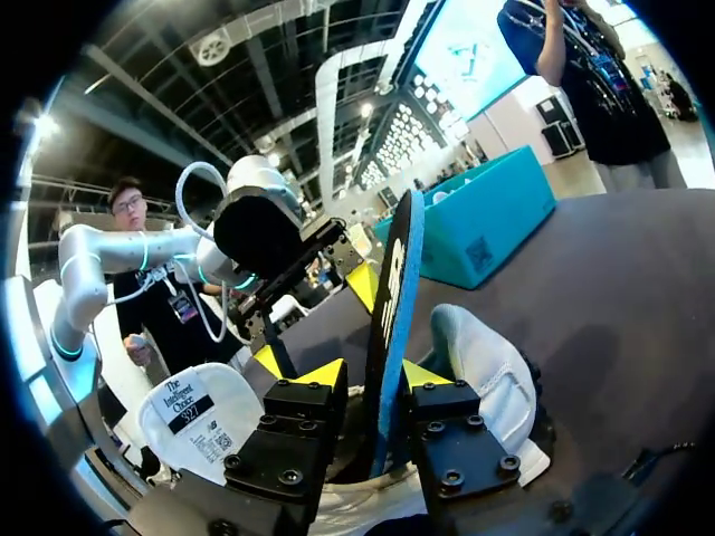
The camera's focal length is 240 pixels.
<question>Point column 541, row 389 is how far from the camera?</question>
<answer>13.4 centimeters.</answer>
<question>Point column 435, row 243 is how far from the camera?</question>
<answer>36.3 centimeters.</answer>
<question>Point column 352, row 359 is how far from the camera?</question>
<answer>37.3 centimeters.</answer>
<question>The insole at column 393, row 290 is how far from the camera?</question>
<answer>9.8 centimeters.</answer>
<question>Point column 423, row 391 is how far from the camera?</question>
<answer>8.0 centimeters.</answer>
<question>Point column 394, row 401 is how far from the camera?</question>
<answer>8.7 centimeters.</answer>
